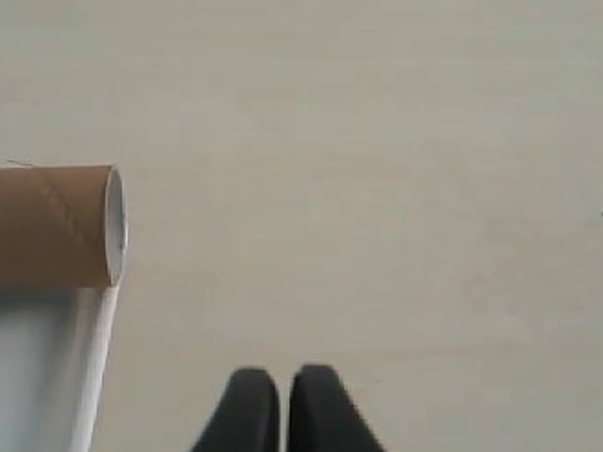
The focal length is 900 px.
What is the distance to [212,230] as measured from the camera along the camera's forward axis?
1.406ft

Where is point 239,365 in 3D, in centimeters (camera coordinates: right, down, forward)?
(-2.5, 5.6, 36.1)

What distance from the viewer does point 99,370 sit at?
351 millimetres

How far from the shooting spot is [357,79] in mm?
551

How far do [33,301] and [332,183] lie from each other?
16.0 centimetres

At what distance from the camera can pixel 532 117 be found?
519 millimetres

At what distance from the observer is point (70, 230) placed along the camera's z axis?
347 mm

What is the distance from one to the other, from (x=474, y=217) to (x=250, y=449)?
361 mm

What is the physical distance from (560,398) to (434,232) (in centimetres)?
10.8

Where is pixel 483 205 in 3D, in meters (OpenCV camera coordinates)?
(0.091, -0.011, 0.451)

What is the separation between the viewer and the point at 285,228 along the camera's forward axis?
43.1 centimetres

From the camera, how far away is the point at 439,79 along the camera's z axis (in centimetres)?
55.4

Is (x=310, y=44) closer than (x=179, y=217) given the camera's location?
No

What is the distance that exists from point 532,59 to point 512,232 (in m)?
0.186

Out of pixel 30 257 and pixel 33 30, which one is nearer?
pixel 30 257

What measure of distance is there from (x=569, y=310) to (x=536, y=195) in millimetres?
84

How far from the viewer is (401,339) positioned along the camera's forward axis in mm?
374

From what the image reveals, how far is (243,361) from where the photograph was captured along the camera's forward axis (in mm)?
363

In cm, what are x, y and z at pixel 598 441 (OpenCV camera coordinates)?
(10.9, 7.9, 33.6)

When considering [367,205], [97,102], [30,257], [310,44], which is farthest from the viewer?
[310,44]

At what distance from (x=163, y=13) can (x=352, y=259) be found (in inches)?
11.30

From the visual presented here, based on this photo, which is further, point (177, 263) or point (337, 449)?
point (177, 263)

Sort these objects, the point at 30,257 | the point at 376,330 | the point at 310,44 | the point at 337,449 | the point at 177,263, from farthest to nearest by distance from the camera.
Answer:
the point at 310,44 → the point at 177,263 → the point at 376,330 → the point at 30,257 → the point at 337,449
